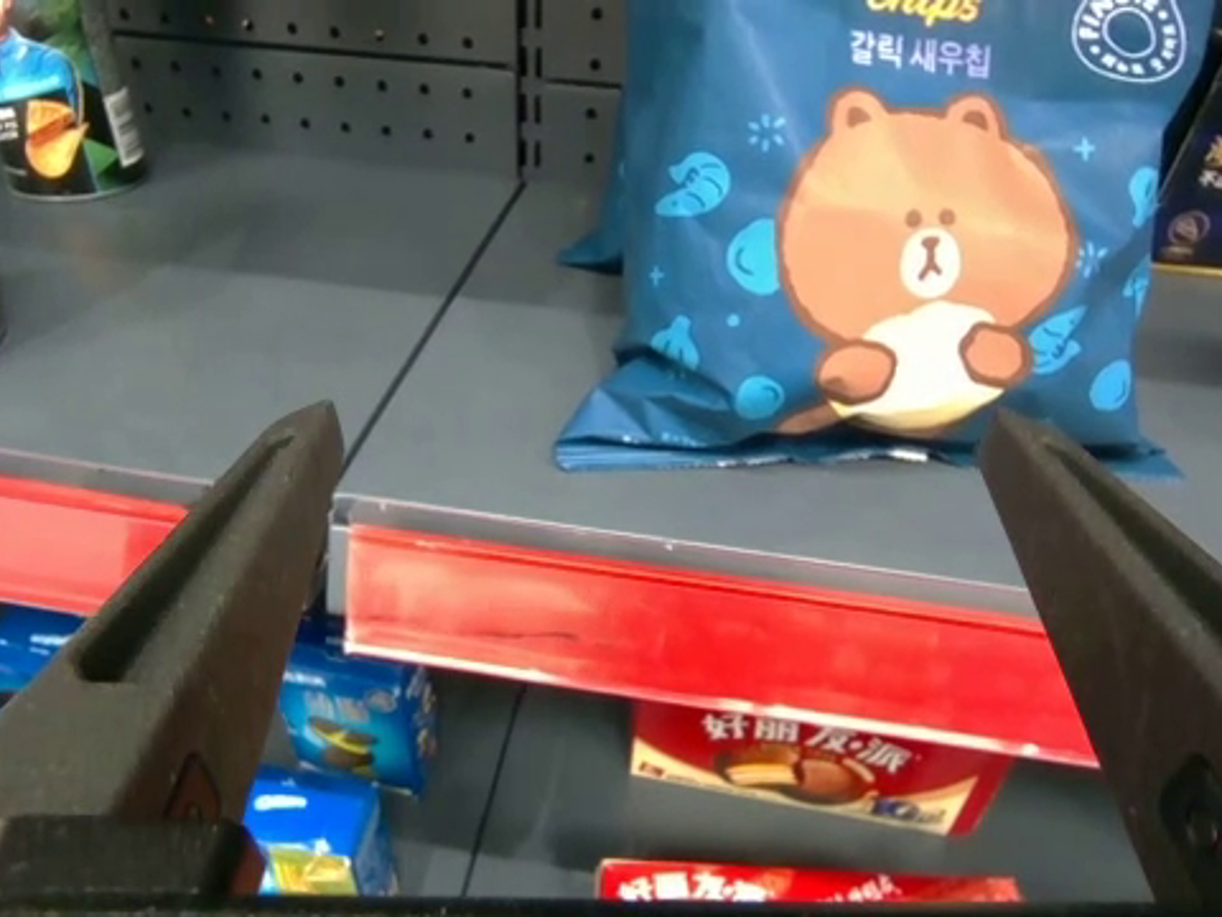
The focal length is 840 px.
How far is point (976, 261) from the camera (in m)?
0.218
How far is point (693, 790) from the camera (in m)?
0.568
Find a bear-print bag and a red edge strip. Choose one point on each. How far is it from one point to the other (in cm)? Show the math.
Bear-print bag: at (874, 230), depth ≈ 21.4 cm
Red edge strip: at (912, 671), depth ≈ 22.9 cm
Difference across the image ≈ 11.8 cm
Depth difference = 22.9 − 21.4 = 1.5 cm
Straight-line distance = √(difference across the image² + depth difference²) = √(11.8² + 1.5²) = 11.9 cm
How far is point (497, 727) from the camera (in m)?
0.591
